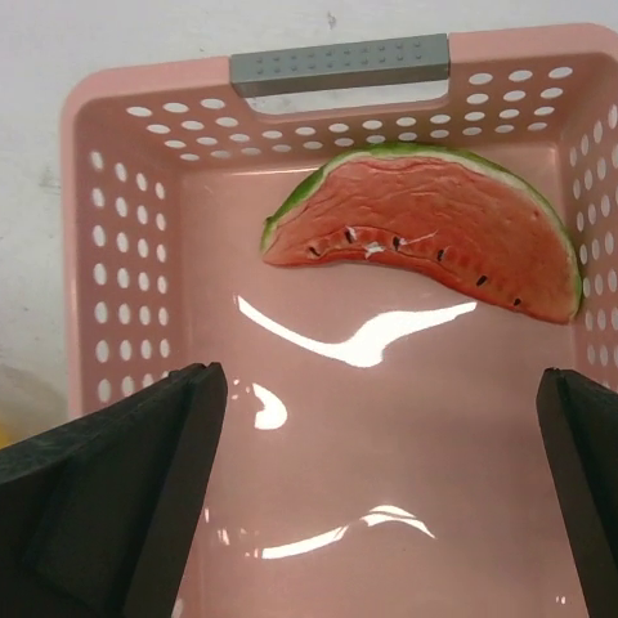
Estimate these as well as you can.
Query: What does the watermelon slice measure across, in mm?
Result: 57 mm
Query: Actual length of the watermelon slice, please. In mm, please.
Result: 127 mm
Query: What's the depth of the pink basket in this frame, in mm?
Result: 269 mm
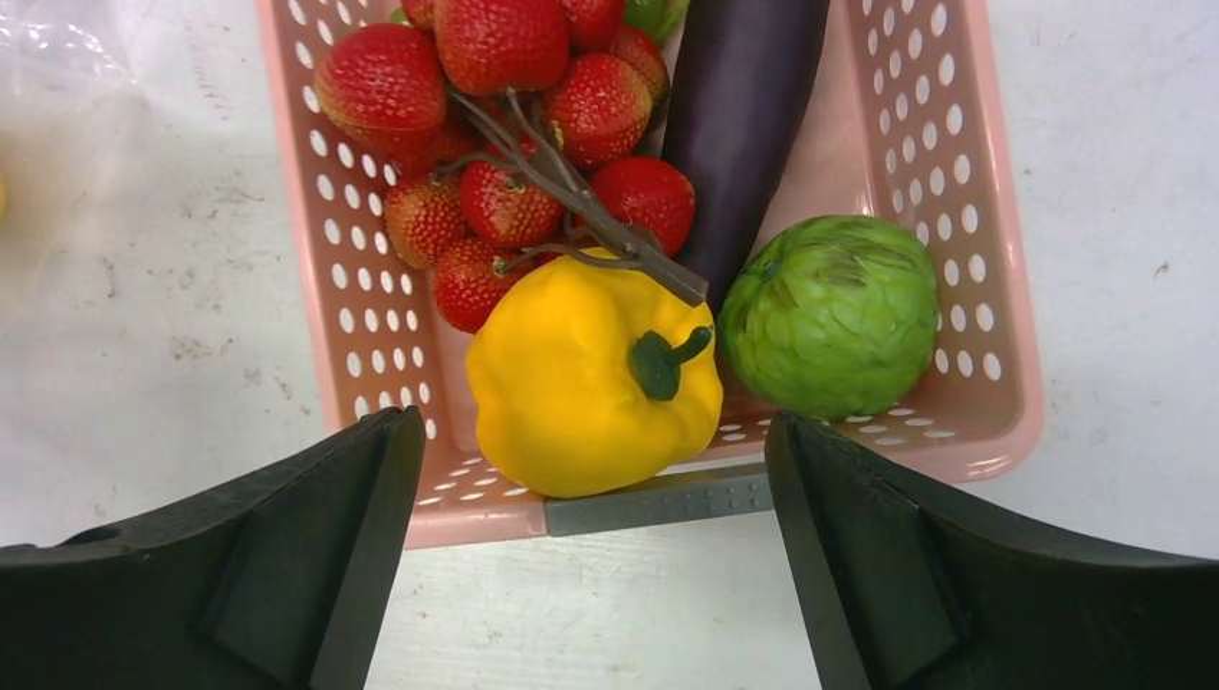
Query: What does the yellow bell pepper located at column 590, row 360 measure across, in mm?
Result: 77 mm
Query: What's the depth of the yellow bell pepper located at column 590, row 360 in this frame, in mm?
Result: 167 mm
